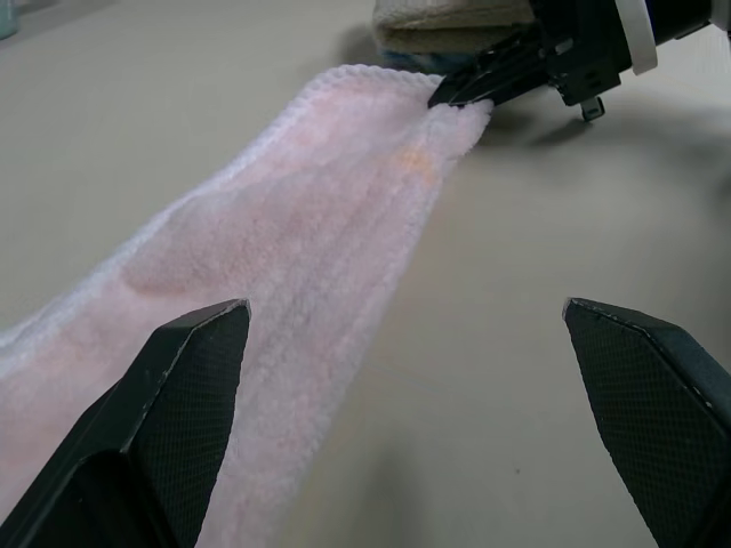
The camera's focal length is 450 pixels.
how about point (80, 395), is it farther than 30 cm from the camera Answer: no
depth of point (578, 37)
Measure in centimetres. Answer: 21.0 cm
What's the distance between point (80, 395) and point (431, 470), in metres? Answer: 0.117 m
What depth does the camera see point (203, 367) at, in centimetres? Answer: 7.6 cm
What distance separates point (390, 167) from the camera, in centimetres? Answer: 21.9 cm
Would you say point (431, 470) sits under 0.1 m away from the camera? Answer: no
